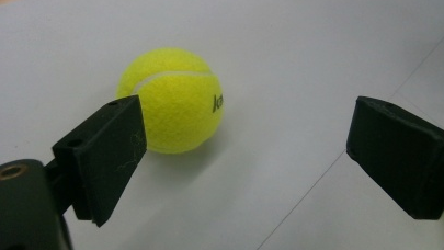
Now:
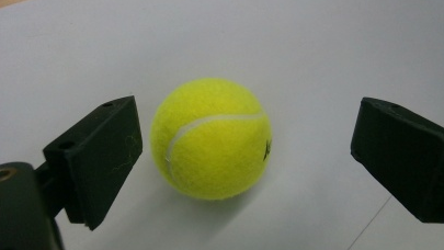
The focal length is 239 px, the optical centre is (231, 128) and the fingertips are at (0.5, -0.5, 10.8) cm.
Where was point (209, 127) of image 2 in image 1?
[160, 81]
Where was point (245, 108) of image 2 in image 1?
[192, 66]
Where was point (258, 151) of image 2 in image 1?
[205, 102]
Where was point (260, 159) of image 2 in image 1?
[208, 110]
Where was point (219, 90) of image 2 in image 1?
[170, 53]
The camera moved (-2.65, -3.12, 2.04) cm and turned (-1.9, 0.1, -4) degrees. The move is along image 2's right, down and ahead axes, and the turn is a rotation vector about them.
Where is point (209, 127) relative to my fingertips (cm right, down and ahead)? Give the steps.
Same point in image 1: (160, 81)
Lens distortion: small
Without the rotation = (160, 81) rotated by (1.9, -0.1, 4) degrees = (163, 68)
Parallax in y = 68 − 127 = -59 px
Pixels from centre = 68 − 128 = -60 px
Depth = (focal length × move down − pixels from centre × move ahead) / parallax = (239 × (-3.12) − (-60) × 2.04) / (-59) = (-745.68 − (-122.4)) / (-59) = -623.28 / (-59) = 10.6 cm
Right of the camera = (x − centre x) × depth / focal length = (209 − 231) × 10.6 / 239 = -1.0 cm
Down from the camera = (y − centre y) × depth / focal length = (127 − 128) × 10.6 / 239 = 0.0 cm
From the fingertips = (right, down, depth) − fingertips = (-1.0, 0.0, 10.6) − (0.5, -0.5, 10.8) = (-1.5, 0.5, -0.2) cm
Between the fingers? yes
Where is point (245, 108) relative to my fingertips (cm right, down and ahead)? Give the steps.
Same point in image 1: (192, 66)
Lens distortion: small
Without the rotation = (192, 66) rotated by (1.9, -0.1, 4) degrees = (196, 55)
Parallax in y = 55 − 108 = -53 px
Pixels from centre = 55 − 128 = -73 px
Depth = (focal length × move down − pixels from centre × move ahead) / parallax = (239 × (-3.12) − (-73) × 2.04) / (-53) = (-745.68 − (-148.92)) / (-53) = -596.76 / (-53) = 11.3 cm
Right of the camera = (x − centre x) × depth / focal length = (245 − 231) × 11.3 / 239 = 0.7 cm
Down from the camera = (y − centre y) × depth / focal length = (108 − 128) × 11.3 / 239 = -0.9 cm
From the fingertips = (right, down, depth) − fingertips = (0.7, -0.9, 11.3) − (0.5, -0.5, 10.8) = (0.2, -0.4, 0.5) cm
Between the fingers? maybe
